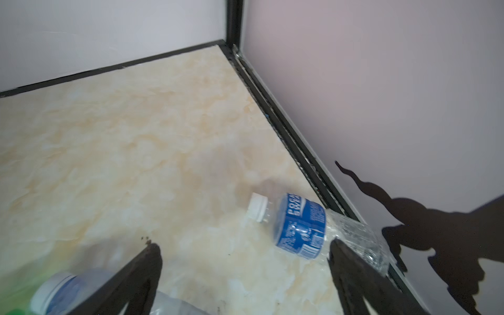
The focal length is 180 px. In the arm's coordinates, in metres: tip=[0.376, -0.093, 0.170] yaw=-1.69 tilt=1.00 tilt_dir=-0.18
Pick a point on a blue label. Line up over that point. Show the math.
Blue label: at (303, 231)
Where the gripper would land: (233, 256)
Error right in the image: about 0.076 m
Error up in the image: about 0.021 m
Image right, in the arm's axes = (cos(yaw), sin(yaw)) = (cos(-1.69), sin(-1.69)) = (-0.119, -0.993)
Image up, in the arm's axes = (-sin(yaw), cos(yaw)) = (0.993, -0.119)
Move = error right * image right + error up * image up = 0.076 * (-0.119, -0.993) + 0.021 * (0.993, -0.119) = (0.012, -0.078) m
New position = tip + move = (0.376, -0.093) + (0.012, -0.078) = (0.388, -0.171) m
Length of the move = sqrt(0.012^2 + (-0.078)^2) = 0.079 m
Lined up before the move (within 0.02 m)? 0.079 >= 0.02, so no
